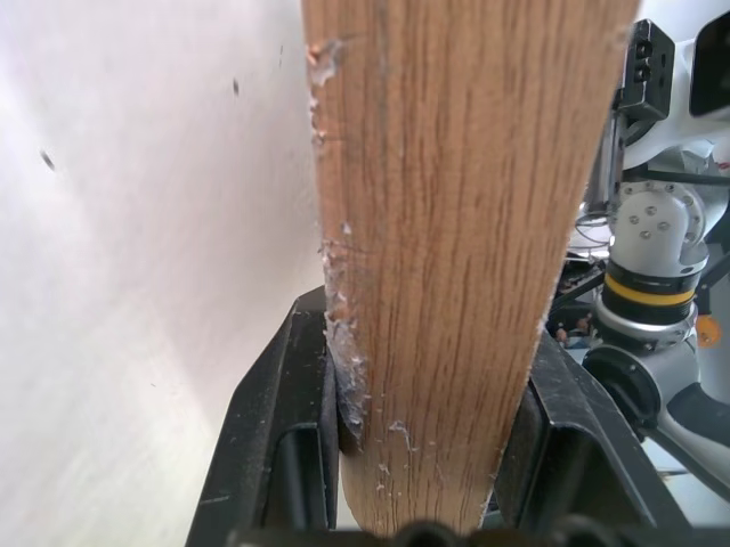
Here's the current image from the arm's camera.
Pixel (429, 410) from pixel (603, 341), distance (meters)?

0.329 m.

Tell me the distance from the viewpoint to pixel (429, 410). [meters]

0.062 m.

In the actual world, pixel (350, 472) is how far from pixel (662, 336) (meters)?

0.320 m.

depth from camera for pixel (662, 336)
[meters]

0.315 m.

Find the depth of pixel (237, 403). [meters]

0.063 m.

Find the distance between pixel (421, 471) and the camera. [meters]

0.071 m.

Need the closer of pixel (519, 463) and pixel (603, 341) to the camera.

Pixel (519, 463).

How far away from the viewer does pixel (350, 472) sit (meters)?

0.077 m.

